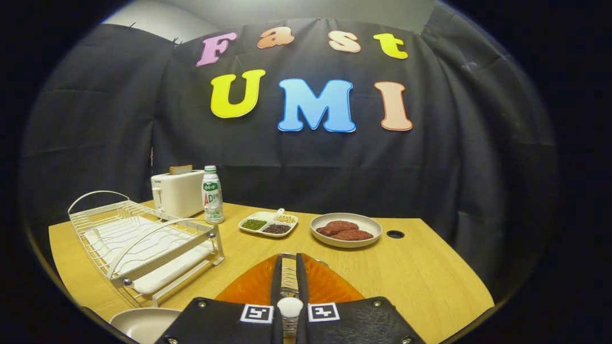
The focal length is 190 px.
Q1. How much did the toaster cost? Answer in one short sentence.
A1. I can't tell the toaster's price from the photo.

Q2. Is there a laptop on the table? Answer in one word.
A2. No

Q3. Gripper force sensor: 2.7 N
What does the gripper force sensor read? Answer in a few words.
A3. 2.7 N

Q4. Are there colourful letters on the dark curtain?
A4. Yes, there are colourful letters on the curtain.

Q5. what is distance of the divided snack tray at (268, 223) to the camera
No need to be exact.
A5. About 49 centimetres

